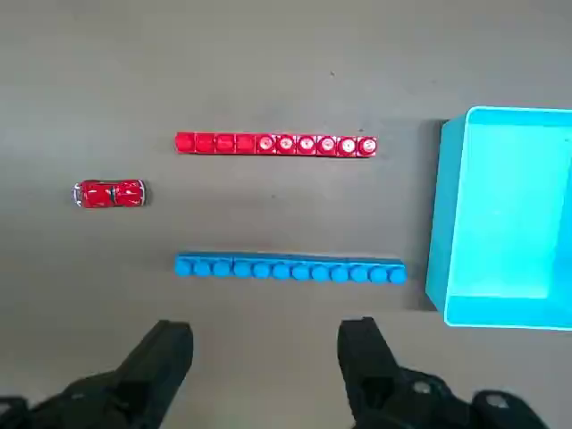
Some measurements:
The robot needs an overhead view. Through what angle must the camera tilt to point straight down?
8°
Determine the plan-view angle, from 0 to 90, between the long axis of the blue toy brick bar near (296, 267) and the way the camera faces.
88°
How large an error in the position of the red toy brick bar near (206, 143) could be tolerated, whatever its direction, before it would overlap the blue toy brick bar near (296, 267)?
16 cm
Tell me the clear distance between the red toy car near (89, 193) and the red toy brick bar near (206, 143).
8 cm
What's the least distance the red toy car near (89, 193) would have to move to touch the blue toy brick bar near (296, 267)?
10 cm
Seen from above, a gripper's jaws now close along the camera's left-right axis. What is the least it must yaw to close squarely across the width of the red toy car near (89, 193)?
85°
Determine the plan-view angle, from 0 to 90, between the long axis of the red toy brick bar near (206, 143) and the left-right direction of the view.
1°
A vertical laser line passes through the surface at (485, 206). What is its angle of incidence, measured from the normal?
0°
